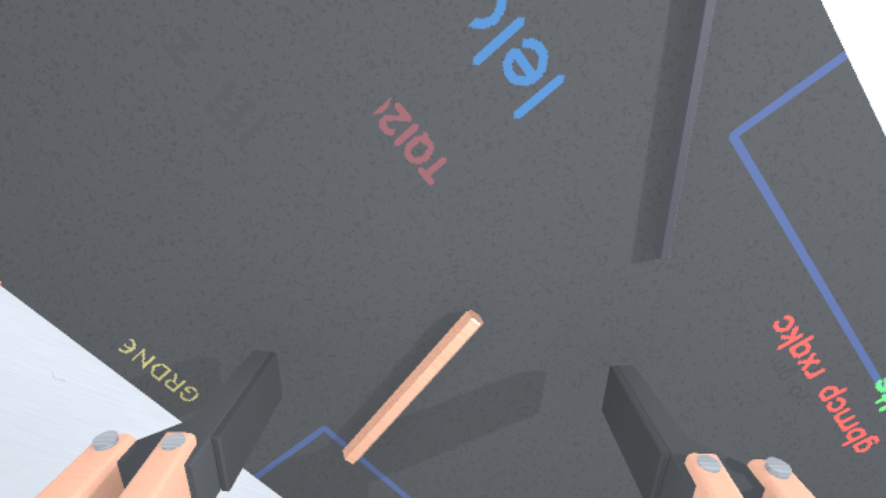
> how far r the fingers from pixel 789,240
Round it.
about 11 centimetres
> how much to nudge the hand left or right for the driver bit at 413,385
Round it.
1 centimetre left
> Before grasping pixel 854,72, does the gripper need to go left? Answer yes or no.
no
> How far must I push the gripper forward so the fingertips line up with pixel 854,72? Round it.
about 1 centimetre
> Could you work out how far sideways the hand must move to line up with pixel 519,202? Round it.
2 centimetres right
> Compute the depth of the driver bit at 413,385 in camera coordinates. Round it.
about 14 centimetres
